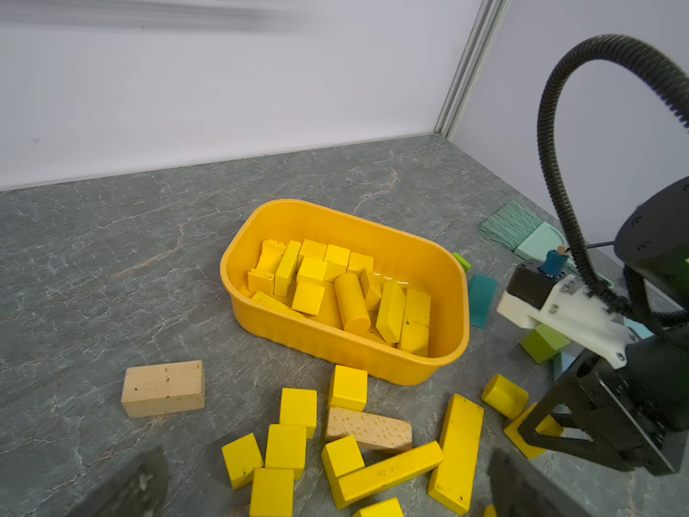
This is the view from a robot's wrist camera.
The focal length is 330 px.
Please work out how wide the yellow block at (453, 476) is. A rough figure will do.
3 cm
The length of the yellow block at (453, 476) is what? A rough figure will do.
9 cm
